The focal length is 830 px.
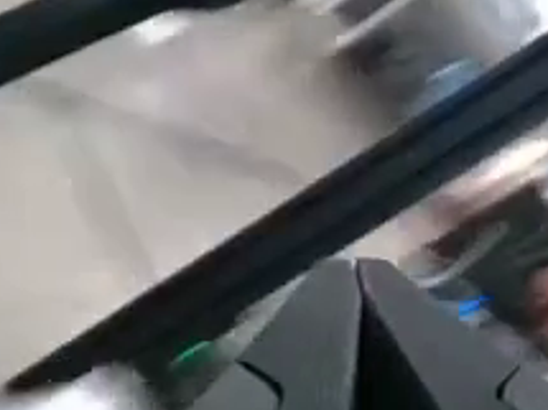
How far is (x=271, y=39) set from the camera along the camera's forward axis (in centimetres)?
527.3

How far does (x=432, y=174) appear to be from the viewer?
0.485 m

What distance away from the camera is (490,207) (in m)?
4.444

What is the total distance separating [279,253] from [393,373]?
0.422 m

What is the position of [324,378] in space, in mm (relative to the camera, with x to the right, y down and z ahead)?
(4, 15, 73)

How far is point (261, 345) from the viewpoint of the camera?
79 mm

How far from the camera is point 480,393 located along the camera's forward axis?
0.069 meters

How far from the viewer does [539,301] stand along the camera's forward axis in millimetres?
4220

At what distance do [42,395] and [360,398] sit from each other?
502 mm

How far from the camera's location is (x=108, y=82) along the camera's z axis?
3.581 m

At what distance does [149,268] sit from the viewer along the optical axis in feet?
9.614

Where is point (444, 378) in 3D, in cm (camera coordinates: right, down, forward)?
(1.5, 1.5, 7.3)

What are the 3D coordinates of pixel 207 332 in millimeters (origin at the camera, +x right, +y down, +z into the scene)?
(-41, 78, 519)

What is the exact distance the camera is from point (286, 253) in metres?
0.503
